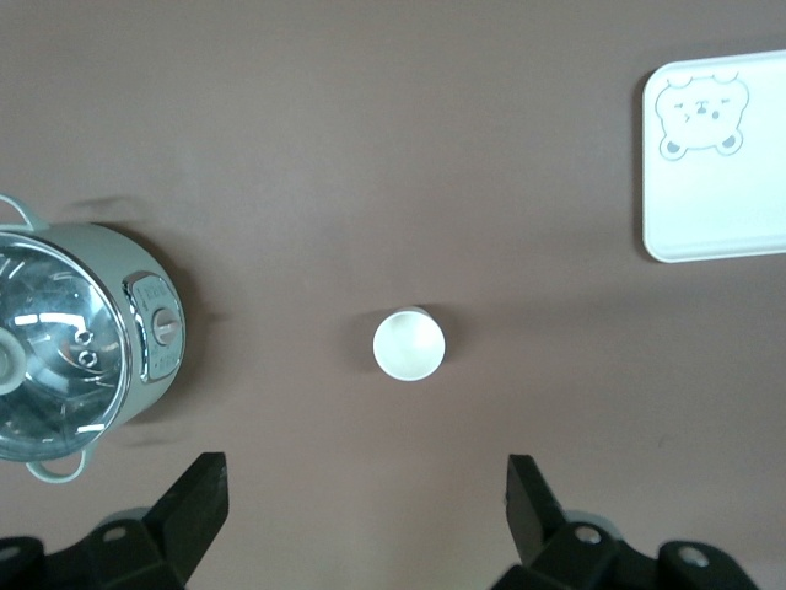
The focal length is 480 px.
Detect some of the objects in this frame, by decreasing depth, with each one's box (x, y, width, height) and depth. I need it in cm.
white rectangular tray: [642, 50, 144, 212], 53.8 cm
white electric cooking pot: [0, 195, 185, 288], 52.3 cm
white cup: [373, 306, 73, 75], 50.8 cm

